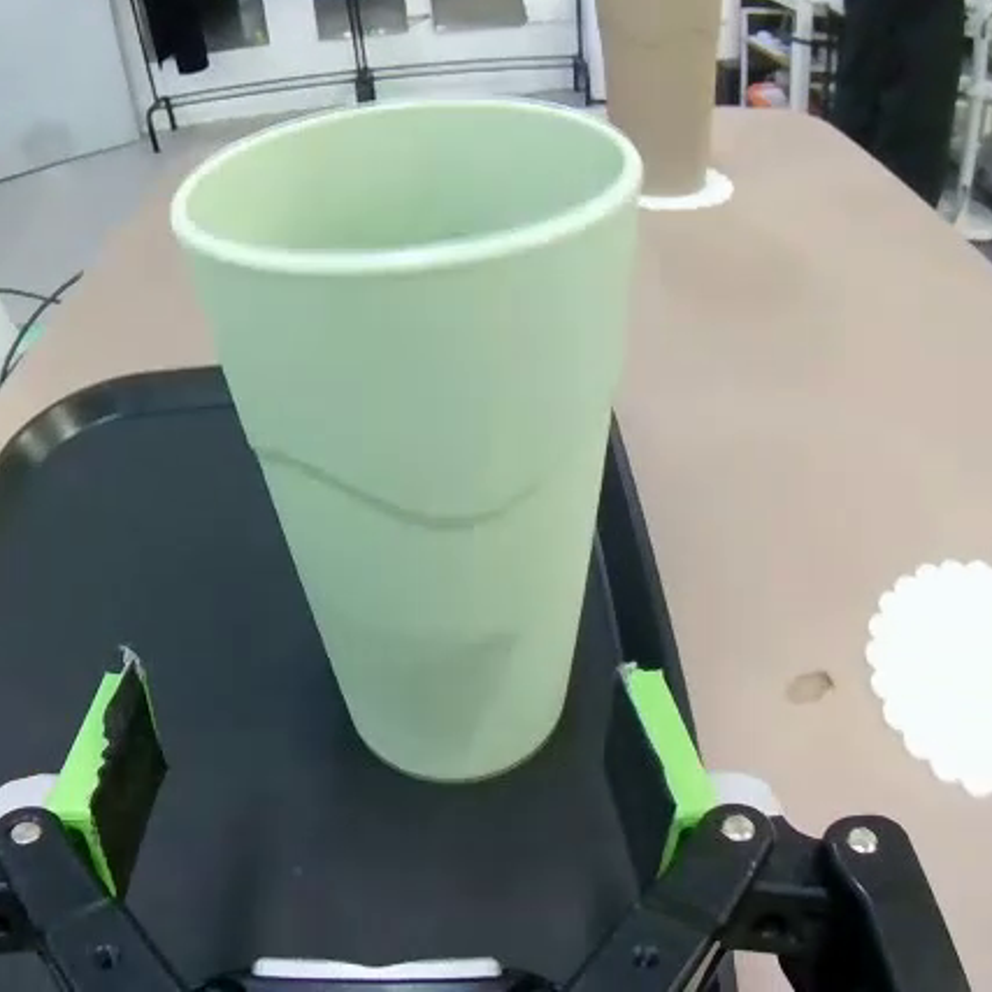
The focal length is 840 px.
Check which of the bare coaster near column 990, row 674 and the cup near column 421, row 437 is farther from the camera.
The more distant is the bare coaster.

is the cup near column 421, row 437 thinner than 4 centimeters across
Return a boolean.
false

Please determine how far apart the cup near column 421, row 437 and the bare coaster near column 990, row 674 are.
21.7 centimeters

